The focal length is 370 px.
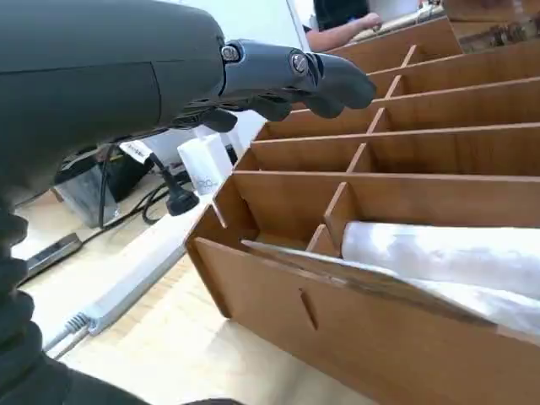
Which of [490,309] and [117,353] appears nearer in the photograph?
[490,309]

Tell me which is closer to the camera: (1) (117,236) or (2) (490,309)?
(2) (490,309)

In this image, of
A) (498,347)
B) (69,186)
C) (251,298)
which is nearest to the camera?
(498,347)

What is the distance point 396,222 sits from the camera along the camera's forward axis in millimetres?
173

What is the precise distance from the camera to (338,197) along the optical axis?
0.177m

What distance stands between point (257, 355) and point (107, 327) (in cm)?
15.3

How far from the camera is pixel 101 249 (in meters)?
0.496

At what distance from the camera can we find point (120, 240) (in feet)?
1.648

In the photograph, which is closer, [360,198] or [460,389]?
[460,389]

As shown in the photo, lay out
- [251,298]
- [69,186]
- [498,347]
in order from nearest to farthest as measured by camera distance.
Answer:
[498,347]
[251,298]
[69,186]

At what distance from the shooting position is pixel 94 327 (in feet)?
0.996

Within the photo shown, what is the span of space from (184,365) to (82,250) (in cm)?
35.6

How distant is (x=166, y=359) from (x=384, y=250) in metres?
0.171

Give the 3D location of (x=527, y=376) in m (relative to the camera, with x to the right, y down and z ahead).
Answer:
(0.075, 0.051, 0.105)

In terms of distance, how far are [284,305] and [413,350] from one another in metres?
0.070

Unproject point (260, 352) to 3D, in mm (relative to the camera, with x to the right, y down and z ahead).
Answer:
(-6, 92, 225)

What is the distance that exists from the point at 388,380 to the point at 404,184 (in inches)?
3.36

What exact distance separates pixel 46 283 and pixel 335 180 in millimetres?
426

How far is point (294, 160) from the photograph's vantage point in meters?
0.237

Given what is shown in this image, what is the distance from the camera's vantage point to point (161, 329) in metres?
0.279

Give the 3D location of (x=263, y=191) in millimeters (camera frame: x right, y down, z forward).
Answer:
(-4, -7, 239)

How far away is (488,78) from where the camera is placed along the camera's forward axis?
178 millimetres

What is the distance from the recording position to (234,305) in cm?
24.1
